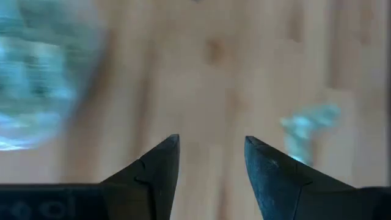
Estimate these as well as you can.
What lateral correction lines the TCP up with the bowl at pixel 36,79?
left by 14.9 centimeters

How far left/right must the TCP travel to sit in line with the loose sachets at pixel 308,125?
right by 12.7 centimeters

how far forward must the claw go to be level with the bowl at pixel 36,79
7.2 centimeters

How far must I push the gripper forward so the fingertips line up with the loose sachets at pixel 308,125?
12.6 centimeters

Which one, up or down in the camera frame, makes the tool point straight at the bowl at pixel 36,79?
up

